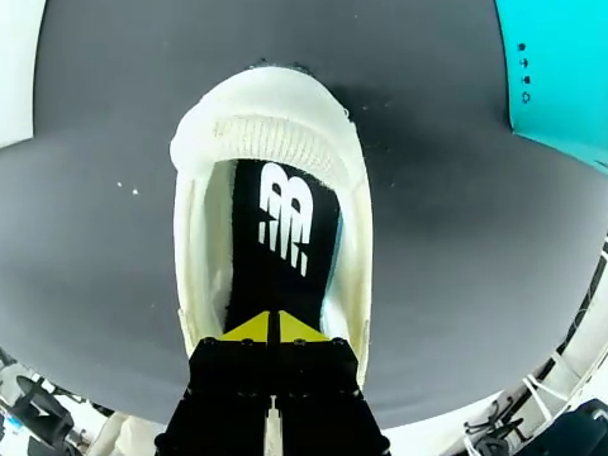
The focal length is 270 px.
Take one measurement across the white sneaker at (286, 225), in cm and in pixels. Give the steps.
Actual size ≈ 7.3 cm
Endpoints: (173, 230), (371, 222)
Apparent size = √((371 - 173)² + (230 - 222)²) = 198 px
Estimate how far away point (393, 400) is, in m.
0.25
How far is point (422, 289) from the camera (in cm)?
19.4
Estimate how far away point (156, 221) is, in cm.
17.9
